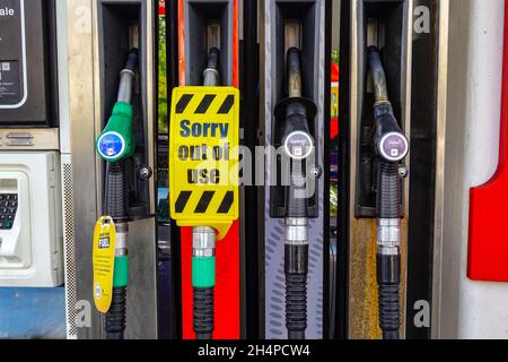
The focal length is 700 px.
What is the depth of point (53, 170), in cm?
152.2
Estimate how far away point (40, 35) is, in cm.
146.4
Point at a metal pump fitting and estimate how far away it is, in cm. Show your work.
Pixel: (121, 240)
Edges: (121, 256), (122, 223)
Span in the image = sqrt((122 - 121)^2 + (256 - 223)^2) = 33 px
True span ≈ 5.9 cm
Distance from the camera = focal length * true span / span in the image = 700 * 5.9 / 33 = 125.2 cm
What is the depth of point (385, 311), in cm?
121.6
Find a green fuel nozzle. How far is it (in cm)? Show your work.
Pixel: (120, 119)
Edges: (112, 162), (133, 49)
Span in the image = sqrt((133 - 112)^2 + (162 - 49)^2) = 115 px
True span ≈ 20.1 cm
Distance from the camera = focal length * true span / span in the image = 700 * 20.1 / 115 = 122.3 cm
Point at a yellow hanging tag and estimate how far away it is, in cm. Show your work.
Pixel: (104, 263)
Edges: (102, 312), (105, 216)
Span in the image = sqrt((105 - 102)^2 + (312 - 216)^2) = 96 px
True span ≈ 16.8 cm
Distance from the camera = focal length * true span / span in the image = 700 * 16.8 / 96 = 122.5 cm
